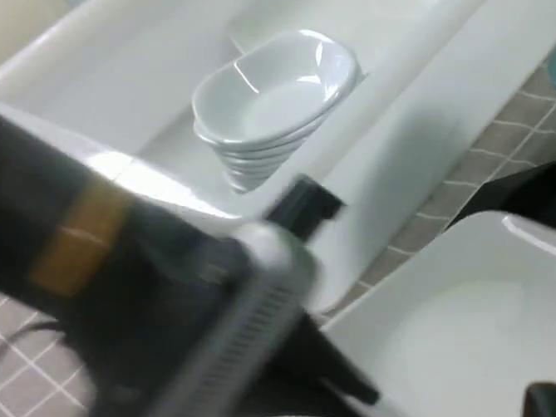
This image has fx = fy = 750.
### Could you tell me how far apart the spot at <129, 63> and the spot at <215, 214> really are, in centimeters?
37.2 centimeters.

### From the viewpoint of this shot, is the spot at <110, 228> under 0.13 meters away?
No.

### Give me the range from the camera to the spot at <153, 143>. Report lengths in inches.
31.4 inches.

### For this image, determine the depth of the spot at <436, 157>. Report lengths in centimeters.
58.2 centimeters.

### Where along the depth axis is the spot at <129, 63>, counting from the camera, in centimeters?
78.0 centimeters.

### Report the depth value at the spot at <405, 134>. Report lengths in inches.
21.1 inches.

